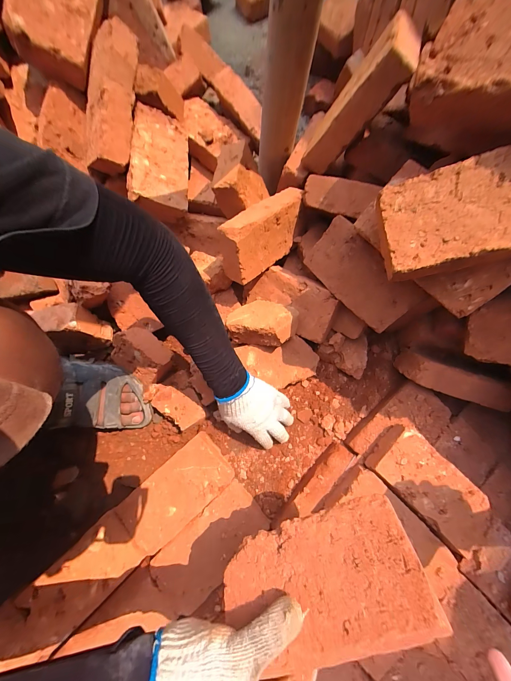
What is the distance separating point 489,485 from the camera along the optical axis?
0.495 m

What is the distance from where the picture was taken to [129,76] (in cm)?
40.8

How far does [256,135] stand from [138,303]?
0.461 metres

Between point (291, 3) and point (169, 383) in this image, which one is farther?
point (169, 383)

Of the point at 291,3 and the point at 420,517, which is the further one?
the point at 420,517

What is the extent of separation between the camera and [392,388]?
58.2 cm

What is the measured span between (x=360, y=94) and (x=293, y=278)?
0.932ft

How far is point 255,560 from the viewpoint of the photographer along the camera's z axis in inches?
11.69

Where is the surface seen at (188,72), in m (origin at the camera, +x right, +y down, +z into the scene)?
(-0.152, -0.607, 0.586)

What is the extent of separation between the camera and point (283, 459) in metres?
0.540

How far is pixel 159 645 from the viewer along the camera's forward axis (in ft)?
0.772

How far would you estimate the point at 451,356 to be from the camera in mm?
540

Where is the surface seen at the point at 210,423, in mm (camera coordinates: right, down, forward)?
(-92, 169, 528)

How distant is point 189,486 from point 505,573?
53.5cm

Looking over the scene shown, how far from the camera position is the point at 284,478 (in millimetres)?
531

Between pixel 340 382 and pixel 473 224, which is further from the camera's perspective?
pixel 340 382

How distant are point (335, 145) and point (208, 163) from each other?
289mm

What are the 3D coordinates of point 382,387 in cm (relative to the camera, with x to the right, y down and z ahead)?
(28.7, 10.7, 58.5)

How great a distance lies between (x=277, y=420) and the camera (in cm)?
48.5

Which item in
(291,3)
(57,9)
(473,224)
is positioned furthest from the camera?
(57,9)

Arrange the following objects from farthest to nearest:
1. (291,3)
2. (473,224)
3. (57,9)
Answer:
(57,9) → (291,3) → (473,224)

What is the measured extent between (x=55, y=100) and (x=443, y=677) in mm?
1108

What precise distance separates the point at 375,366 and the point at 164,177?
1.883 ft
